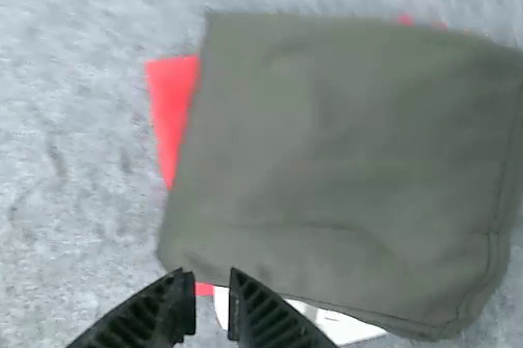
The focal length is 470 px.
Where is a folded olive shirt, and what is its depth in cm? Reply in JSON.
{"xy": [346, 155], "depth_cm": 26.6}
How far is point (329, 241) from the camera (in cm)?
26.9
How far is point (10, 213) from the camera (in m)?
0.308
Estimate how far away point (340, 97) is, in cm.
26.4
